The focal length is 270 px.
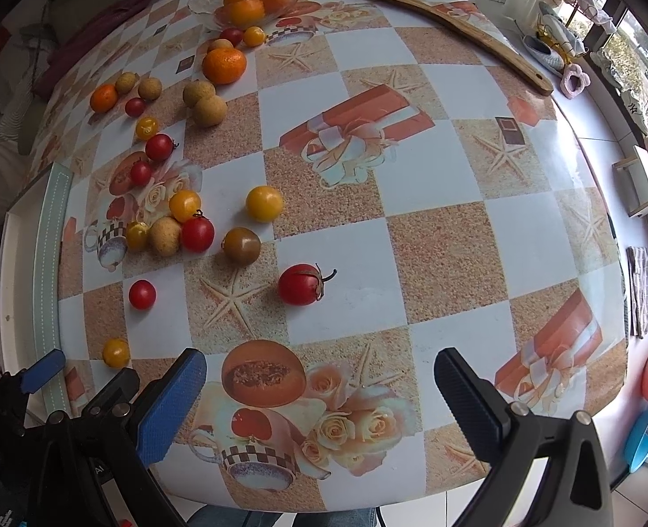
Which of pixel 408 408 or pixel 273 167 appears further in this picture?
pixel 273 167

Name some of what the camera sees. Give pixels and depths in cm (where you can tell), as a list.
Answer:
- wooden stick [447,18]
- stem [330,276]: 13.9 cm

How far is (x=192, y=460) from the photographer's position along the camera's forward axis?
13.6 cm

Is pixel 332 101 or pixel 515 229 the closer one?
pixel 515 229

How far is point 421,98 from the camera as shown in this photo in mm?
162

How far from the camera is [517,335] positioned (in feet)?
0.419

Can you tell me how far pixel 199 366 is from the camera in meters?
0.100

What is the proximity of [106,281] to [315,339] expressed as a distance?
0.595 ft

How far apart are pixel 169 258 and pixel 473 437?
0.642 feet

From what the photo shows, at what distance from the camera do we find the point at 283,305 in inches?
5.97

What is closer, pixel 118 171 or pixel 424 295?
pixel 424 295

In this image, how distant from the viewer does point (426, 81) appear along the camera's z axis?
0.538 feet

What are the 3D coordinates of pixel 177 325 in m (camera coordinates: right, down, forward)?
(-0.097, 0.040, 0.158)

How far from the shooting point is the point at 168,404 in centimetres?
7.0

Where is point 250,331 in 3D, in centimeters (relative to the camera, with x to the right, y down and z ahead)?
(-4.3, 4.0, 15.2)

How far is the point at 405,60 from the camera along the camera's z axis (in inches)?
6.67

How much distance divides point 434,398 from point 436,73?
9.16 inches

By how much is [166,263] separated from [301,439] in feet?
0.473
